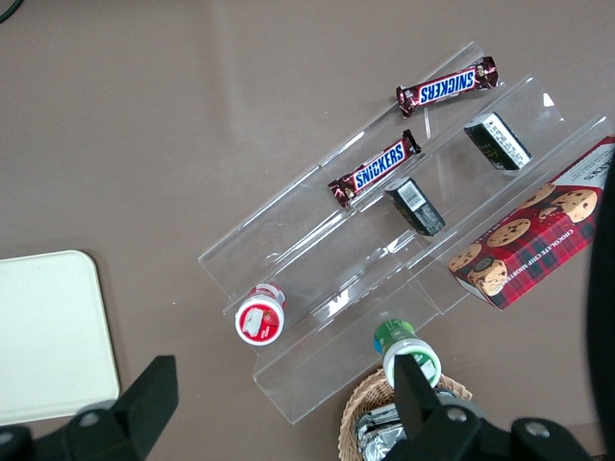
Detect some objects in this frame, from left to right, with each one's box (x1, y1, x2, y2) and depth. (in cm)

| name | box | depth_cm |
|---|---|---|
| clear acrylic display rack | [199, 76, 612, 424] | 59.2 |
| red and white bottle | [235, 283, 285, 346] | 42.9 |
| chocolate candy bar | [328, 130, 421, 207] | 49.9 |
| wicker basket | [338, 368, 472, 461] | 60.2 |
| silver wrapped snack | [362, 423, 406, 461] | 54.2 |
| chocolate candy bar | [385, 178, 446, 236] | 43.0 |
| chocolate candy bar | [396, 57, 498, 117] | 51.5 |
| red cookie box | [448, 137, 615, 309] | 37.6 |
| chocolate candy bar | [464, 112, 532, 170] | 42.5 |

